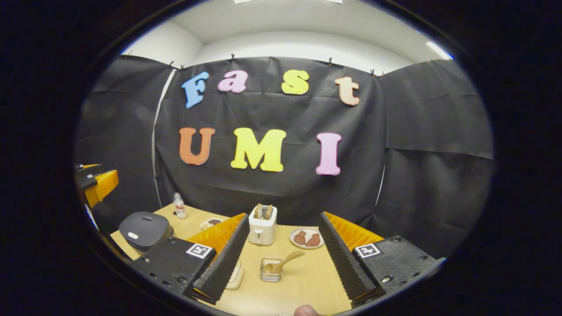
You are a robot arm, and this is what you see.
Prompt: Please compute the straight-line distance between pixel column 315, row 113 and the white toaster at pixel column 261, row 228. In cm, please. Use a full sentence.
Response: Between pixel column 315, row 113 and the white toaster at pixel column 261, row 228, the distance is 86.8 centimetres.

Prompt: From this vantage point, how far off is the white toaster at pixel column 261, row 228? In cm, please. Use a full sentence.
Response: Seen from the camera, the white toaster at pixel column 261, row 228 lies at a depth of 56.6 centimetres.

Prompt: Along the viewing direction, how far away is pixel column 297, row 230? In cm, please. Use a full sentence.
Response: Looking through the camera, pixel column 297, row 230 is about 72.6 centimetres away.

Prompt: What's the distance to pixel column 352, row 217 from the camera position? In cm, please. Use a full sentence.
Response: The distance between the lens and pixel column 352, row 217 is 89.2 centimetres.

